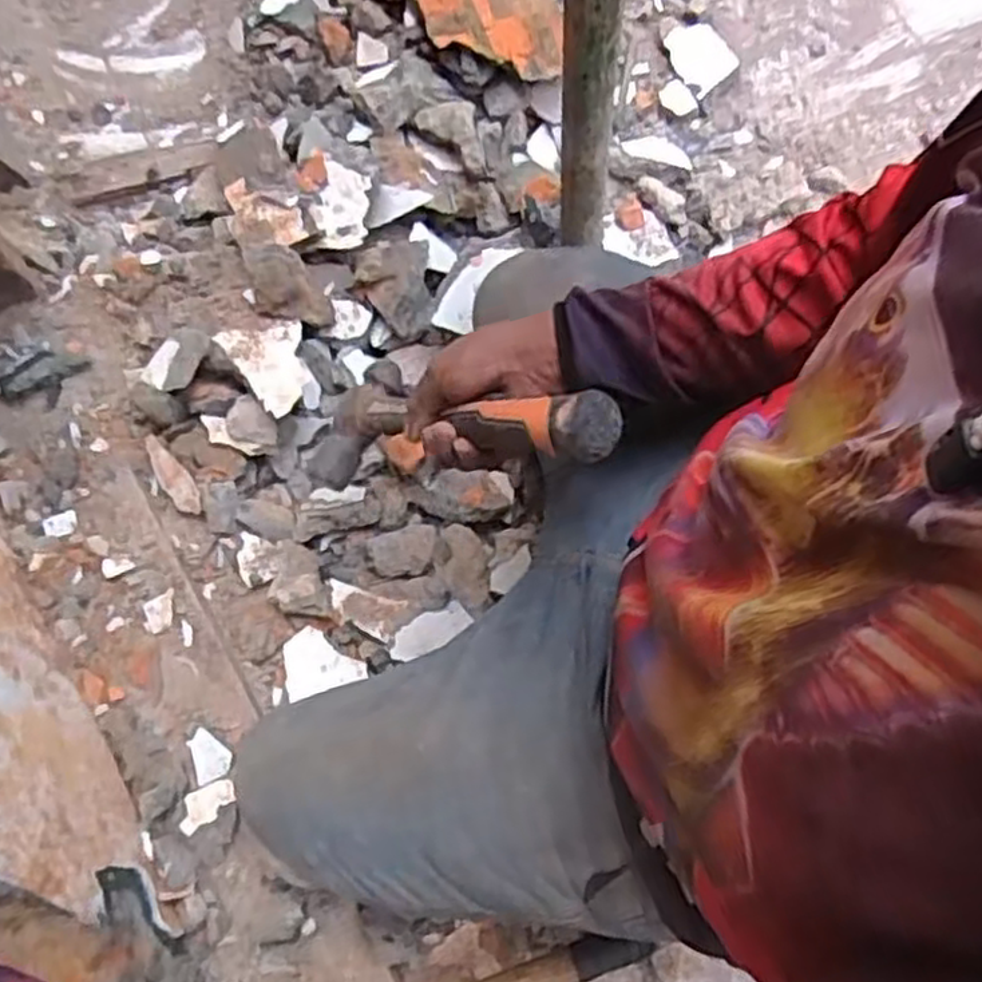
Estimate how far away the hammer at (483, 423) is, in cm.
61.5
